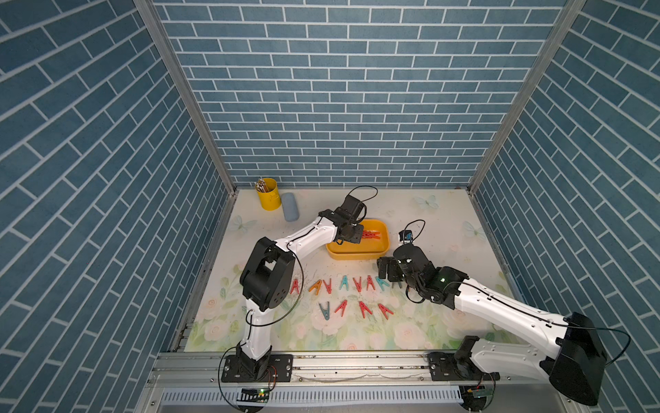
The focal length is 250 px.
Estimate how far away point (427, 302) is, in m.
0.884
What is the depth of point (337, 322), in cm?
84.3
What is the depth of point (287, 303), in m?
0.878
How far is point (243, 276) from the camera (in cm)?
54.1
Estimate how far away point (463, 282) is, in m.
0.548
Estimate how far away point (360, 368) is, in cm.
76.6
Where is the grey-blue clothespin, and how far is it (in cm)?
(326, 312), 84.9 cm
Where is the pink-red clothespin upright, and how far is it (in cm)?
(369, 281), 91.7 cm
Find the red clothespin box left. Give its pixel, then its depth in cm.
(343, 305), 86.6 cm
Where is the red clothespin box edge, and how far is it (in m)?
(384, 310), 0.859 m
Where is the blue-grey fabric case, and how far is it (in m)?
(289, 206), 1.129 m
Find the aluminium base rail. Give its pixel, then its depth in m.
(321, 368), 0.766 m
